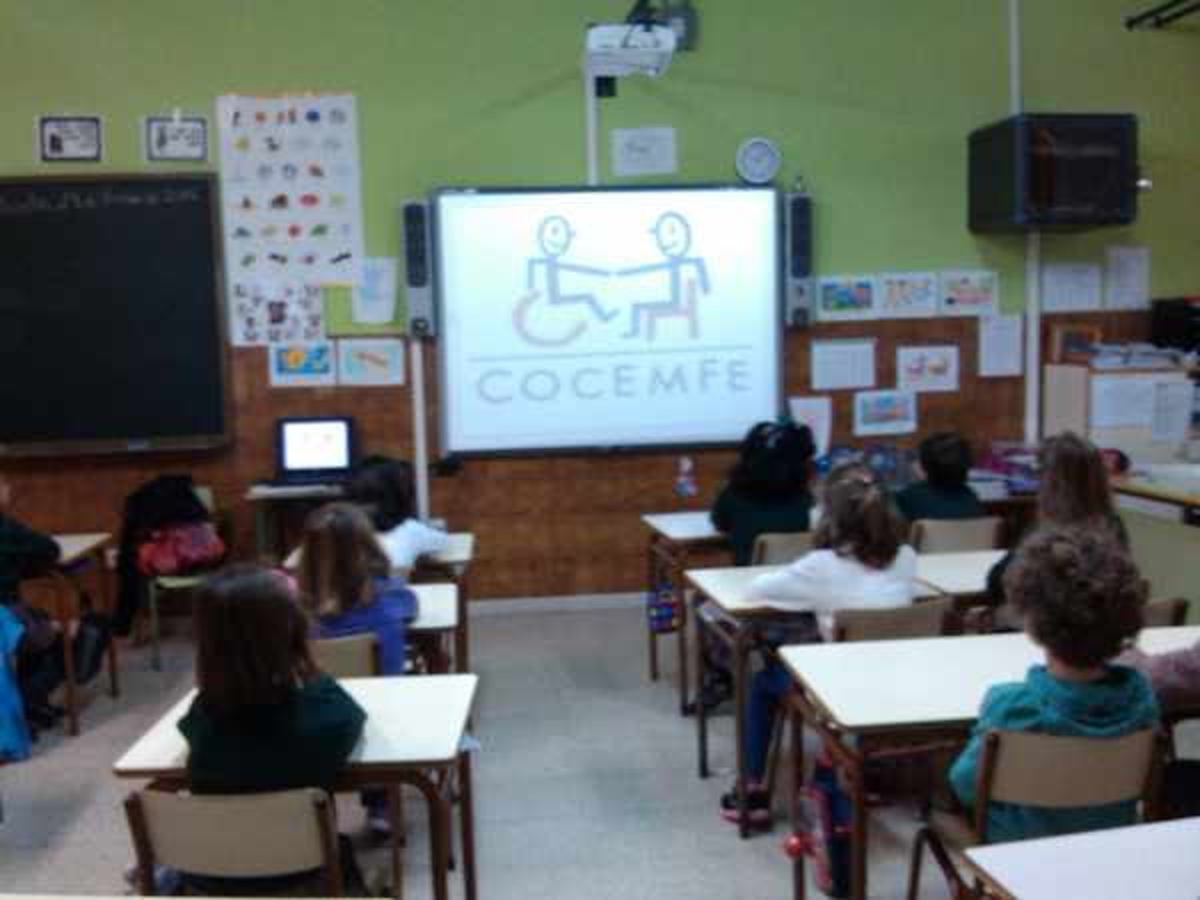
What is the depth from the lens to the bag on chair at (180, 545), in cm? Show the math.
Edge pixels: (136, 556), (224, 544)
Actual size across the view ~ 37.7 cm
Size in pixels = sqrt((224 - 136)**2 + (556 - 544)**2) = 89 px
Focal length ~ 1150 px
Depth = focal length * actual size / size in pixels = 1150 * 37.7 / 89 = 487.1 cm
